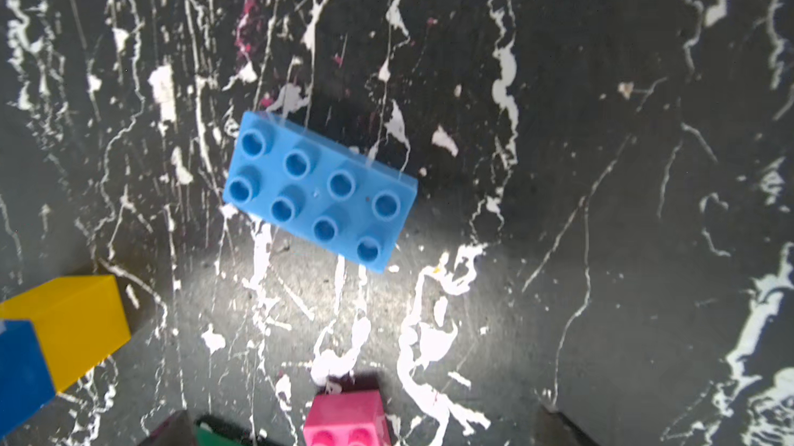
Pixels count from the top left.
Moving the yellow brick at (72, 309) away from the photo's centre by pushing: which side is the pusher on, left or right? right
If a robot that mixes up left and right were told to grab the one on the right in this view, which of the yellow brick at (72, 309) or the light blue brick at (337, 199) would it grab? the yellow brick
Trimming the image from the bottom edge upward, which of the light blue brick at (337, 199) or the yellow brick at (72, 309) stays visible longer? the light blue brick
